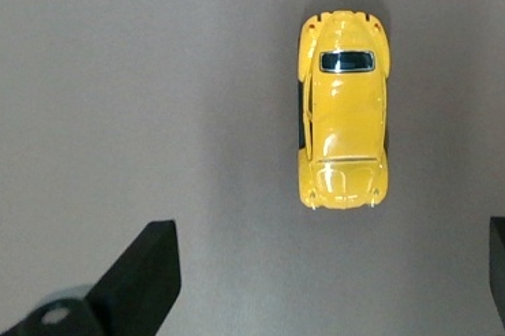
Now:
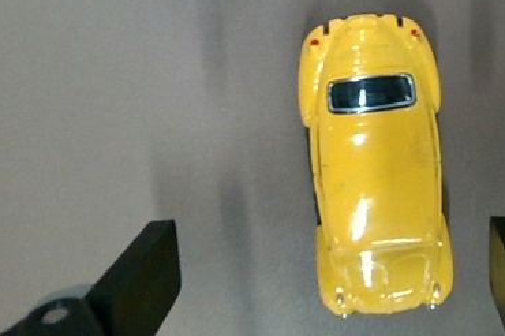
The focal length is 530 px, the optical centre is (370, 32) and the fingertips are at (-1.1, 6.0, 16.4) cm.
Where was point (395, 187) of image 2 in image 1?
[356, 122]
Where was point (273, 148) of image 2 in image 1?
[278, 94]
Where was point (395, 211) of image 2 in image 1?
[354, 137]
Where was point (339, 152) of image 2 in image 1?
[323, 97]
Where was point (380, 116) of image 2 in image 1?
[350, 76]
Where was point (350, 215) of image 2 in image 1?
[325, 138]
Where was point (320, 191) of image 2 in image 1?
[307, 122]
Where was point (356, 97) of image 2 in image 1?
[336, 63]
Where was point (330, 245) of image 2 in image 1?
[310, 158]
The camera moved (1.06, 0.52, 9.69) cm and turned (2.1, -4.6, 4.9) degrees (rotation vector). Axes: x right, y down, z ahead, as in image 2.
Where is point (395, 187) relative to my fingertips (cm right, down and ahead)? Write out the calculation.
Match in image 1: (356, 122)
Lens distortion: small
Without the rotation = (356, 122) rotated by (-2.1, 4.6, -4.9) degrees = (407, 141)
Disparity in y = 141 - 187 = -46 px
Pixels from centre = 141 - 32 = 109 px
Depth = (focal length * move down - pixels from centre * move ahead) / disparity = (530 * 0.52 - 109 * 9.69) / (-46) = (275.6 - 1056.21) / (-46) = -780.61 / (-46) = 17.0 cm
Right of the camera = (x - centre x) * depth / focal length = (395 - 370) * 17.0 / 530 = 0.8 cm
Down from the camera = (y - centre y) * depth / focal length = (187 - 32) * 17.0 / 530 = 5.0 cm
From the fingertips = (right, down, depth) - fingertips = (0.8, 5.0, 17.0) - (-1.1, 6.0, 16.4) = (1.9, -1.0, 0.6) cm
Is that point where the fingertips would close? maybe
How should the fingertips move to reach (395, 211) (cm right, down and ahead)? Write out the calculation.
Match in image 1: (354, 137)
Lens distortion: small
Without the rotation = (354, 137) rotated by (-2.1, 4.6, -4.9) degrees = (407, 157)
Disparity in y = 157 - 211 = -54 px
Pixels from centre = 157 - 32 = 125 px
Depth = (focal length * move down - pixels from centre * move ahead) / disparity = (530 * 0.52 - 125 * 9.69) / (-54) = (275.6 - 1211.25) / (-54) = -935.65 / (-54) = 17.3 cm
Right of the camera = (x - centre x) * depth / focal length = (395 - 370) * 17.3 / 530 = 0.8 cm
Down from the camera = (y - centre y) * depth / focal length = (211 - 32) * 17.3 / 530 = 5.8 cm
From the fingertips = (right, down, depth) - fingertips = (0.8, 5.8, 17.3) - (-1.1, 6.0, 16.4) = (1.9, -0.2, 0.9) cm
Is that point where the fingertips would close? maybe
